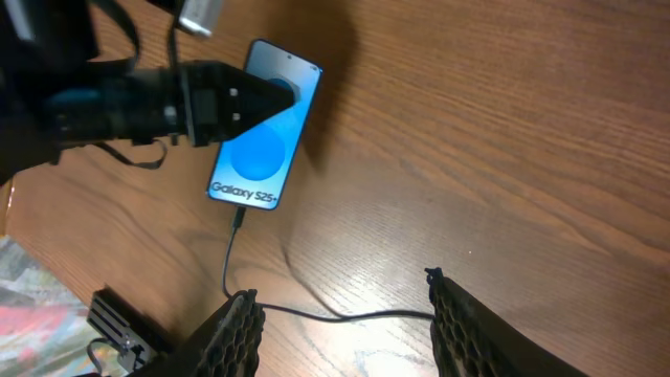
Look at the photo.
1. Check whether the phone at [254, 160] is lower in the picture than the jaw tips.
no
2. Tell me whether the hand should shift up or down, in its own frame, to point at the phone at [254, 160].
down
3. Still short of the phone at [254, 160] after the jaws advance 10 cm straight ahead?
yes
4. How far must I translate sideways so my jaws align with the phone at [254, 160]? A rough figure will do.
left by 8 cm
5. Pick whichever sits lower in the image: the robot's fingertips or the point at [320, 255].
the robot's fingertips
